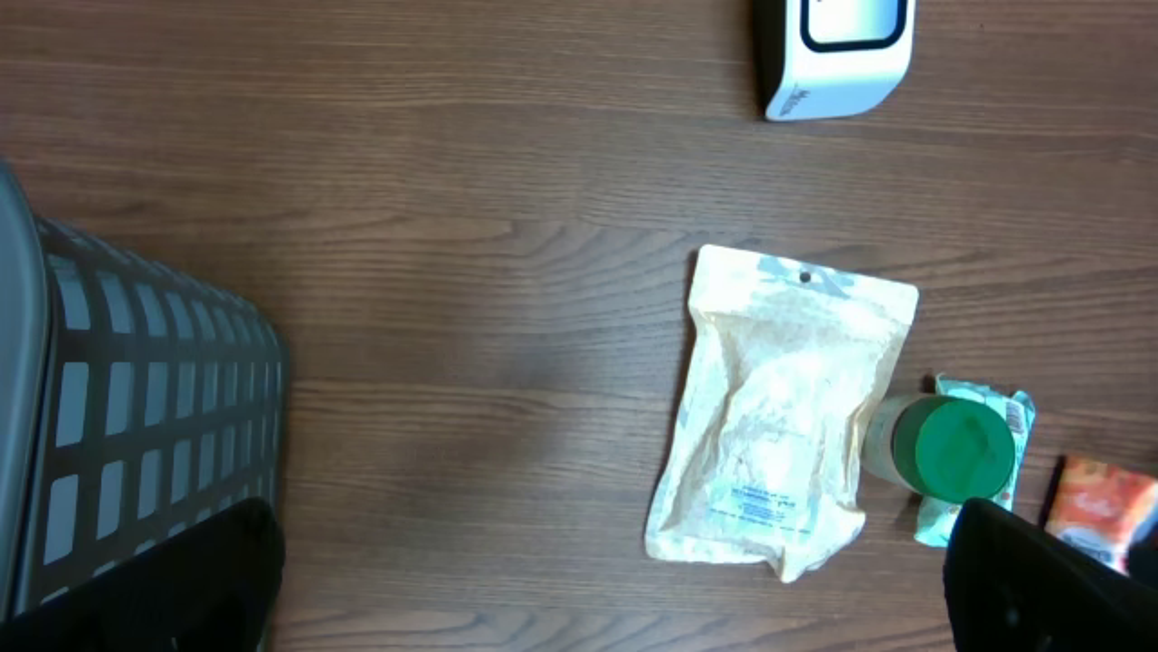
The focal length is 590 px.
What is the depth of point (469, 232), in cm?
42.9
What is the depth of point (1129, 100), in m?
0.468
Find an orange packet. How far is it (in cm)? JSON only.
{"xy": [1108, 497], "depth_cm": 42.4}
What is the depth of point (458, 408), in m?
0.424
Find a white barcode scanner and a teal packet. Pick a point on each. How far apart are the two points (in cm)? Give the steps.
White barcode scanner: pixel (835, 44), depth ≈ 38.5 cm
Teal packet: pixel (938, 522), depth ≈ 41.8 cm
Offset across the image ≈ 33.8 cm
Depth offset = 41.8 - 38.5 = 3.3 cm
Total distance = √(offset across the image² + depth offset²) = √(33.8² + 3.3²) = 34.0 cm
